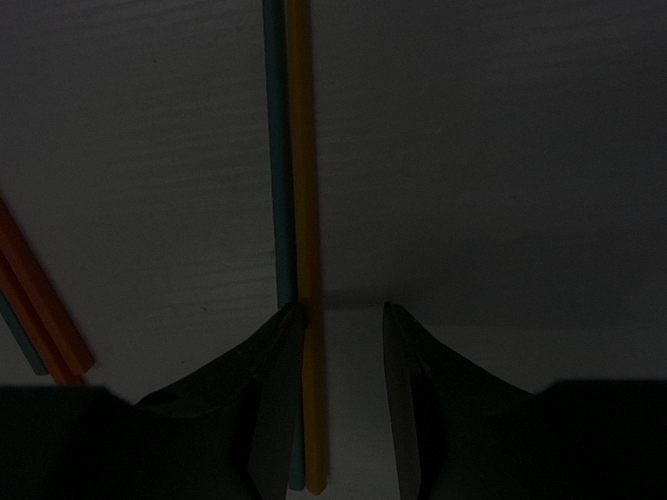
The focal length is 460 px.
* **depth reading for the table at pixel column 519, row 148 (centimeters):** 12.1
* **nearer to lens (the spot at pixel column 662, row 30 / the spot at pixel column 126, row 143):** spot at pixel column 662, row 30
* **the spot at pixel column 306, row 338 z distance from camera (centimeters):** 15.6
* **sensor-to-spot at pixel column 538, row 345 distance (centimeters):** 14.4
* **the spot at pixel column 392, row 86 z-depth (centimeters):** 12.1
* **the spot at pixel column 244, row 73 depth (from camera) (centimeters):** 12.6
